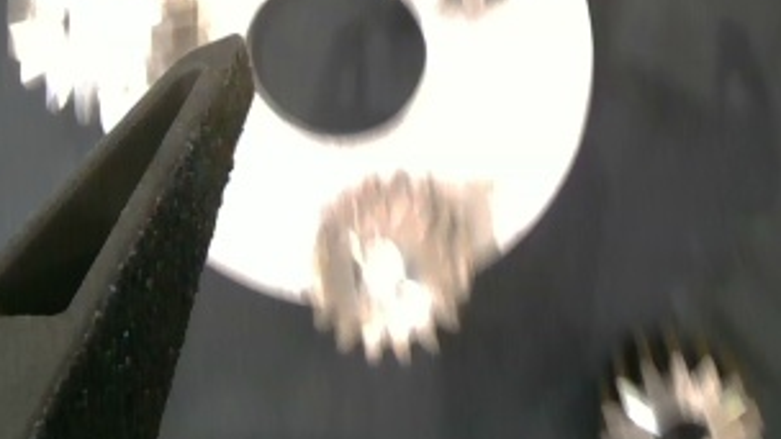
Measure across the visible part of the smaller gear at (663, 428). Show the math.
Physical span: about 4.2 cm
Endpoints: (605, 425), (762, 434)
Apparent span = sqrt((762 - 605)^2 + (434 - 425)^2) = 157 px
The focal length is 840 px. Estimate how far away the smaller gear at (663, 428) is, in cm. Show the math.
Distance = focal length * physical span / apparent span = 840 * 4.2 / 157 = 22.5 cm
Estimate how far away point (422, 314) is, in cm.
21.2
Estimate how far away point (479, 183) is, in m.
0.23
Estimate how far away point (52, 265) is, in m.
0.09
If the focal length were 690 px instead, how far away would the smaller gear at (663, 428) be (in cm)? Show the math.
Distance = focal length * physical span / apparent span = 690 * 4.2 / 157 = 18.5 cm
